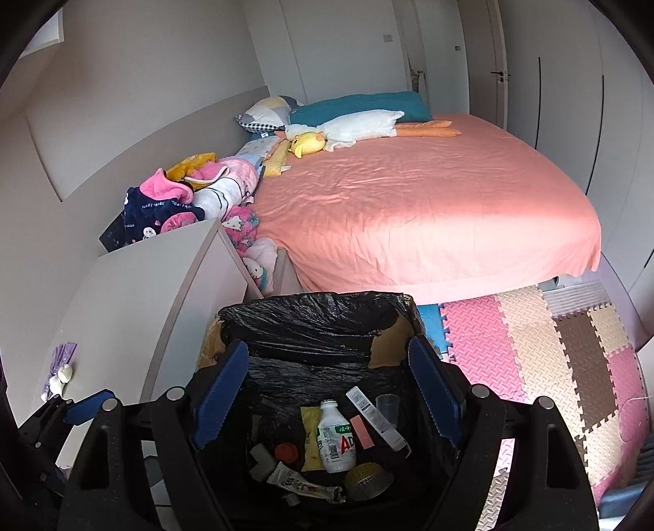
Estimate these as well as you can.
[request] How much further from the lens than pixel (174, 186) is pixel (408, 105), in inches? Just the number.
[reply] 34.8
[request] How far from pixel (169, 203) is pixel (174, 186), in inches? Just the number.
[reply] 2.1
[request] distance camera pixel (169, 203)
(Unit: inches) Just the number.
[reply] 23.4
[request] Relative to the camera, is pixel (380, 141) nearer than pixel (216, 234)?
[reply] No.
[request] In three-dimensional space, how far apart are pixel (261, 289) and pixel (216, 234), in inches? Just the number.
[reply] 9.4
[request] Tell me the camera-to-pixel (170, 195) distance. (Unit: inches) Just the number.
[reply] 23.9
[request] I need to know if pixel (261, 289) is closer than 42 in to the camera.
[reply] Yes.
